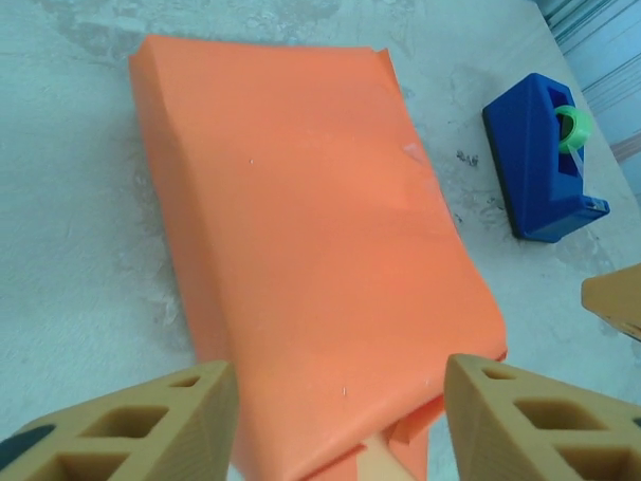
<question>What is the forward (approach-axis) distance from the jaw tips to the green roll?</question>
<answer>~313mm</answer>
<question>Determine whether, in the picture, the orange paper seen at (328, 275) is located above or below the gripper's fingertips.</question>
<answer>above</answer>
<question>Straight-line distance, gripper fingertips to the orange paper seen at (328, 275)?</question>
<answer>~98mm</answer>
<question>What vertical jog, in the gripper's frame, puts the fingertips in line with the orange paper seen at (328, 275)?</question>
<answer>down 33mm</answer>
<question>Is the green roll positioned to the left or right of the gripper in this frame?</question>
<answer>right</answer>
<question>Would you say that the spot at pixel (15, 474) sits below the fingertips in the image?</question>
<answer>yes</answer>
